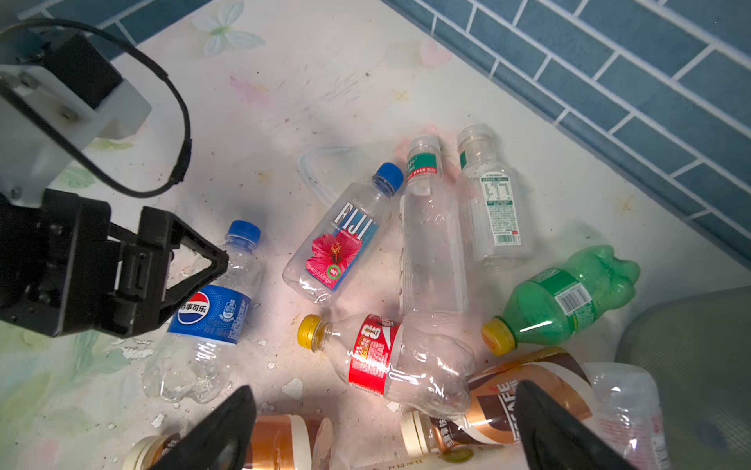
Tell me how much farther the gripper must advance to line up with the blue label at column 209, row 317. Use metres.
approximately 0.116 metres
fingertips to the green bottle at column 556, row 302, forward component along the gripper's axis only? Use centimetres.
approximately 13.2 centimetres
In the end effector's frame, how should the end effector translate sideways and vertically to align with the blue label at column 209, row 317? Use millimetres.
146 millimetres left and 65 millimetres down
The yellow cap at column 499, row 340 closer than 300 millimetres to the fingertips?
yep
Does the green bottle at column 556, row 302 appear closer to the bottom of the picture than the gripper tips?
nope
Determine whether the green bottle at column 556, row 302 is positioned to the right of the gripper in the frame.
yep
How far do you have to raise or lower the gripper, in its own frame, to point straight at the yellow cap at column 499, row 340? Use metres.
0.098 metres down
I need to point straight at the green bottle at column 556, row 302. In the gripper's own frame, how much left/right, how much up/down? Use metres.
0.163 metres right and 0.065 metres down
